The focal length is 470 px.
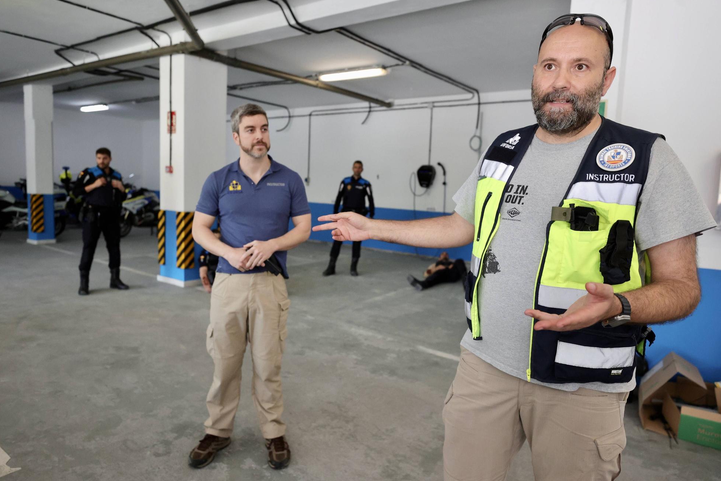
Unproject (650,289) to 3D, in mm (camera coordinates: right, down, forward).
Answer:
(621, 105, 1008)

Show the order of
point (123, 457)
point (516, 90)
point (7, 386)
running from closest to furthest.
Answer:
point (123, 457), point (7, 386), point (516, 90)

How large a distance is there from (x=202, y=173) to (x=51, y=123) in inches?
191

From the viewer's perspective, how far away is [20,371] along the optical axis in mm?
3168

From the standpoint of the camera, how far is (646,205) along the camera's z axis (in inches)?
42.0

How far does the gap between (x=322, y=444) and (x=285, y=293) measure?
0.83 m

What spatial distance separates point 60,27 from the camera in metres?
5.78

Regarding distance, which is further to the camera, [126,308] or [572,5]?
[126,308]

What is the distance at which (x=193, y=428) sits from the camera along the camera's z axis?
2.56 meters

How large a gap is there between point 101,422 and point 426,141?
805 centimetres

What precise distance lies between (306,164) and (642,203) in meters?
10.9

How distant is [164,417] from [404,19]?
4382 millimetres

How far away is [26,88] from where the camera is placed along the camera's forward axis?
8.53m

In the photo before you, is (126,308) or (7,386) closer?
(7,386)

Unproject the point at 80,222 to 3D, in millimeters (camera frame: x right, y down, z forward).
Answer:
(-7389, -469, 12332)

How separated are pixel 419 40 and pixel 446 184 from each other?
155 inches

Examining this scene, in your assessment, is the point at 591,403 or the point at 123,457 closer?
the point at 591,403

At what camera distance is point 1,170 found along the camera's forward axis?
11.8 m

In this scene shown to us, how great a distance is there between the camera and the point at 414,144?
9.69 m

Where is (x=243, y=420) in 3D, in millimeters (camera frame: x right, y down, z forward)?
(-667, 1025, 2668)

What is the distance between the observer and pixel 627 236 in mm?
1017

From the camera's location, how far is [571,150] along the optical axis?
119 centimetres

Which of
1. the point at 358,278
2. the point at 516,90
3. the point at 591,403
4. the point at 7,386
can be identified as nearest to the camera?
the point at 591,403
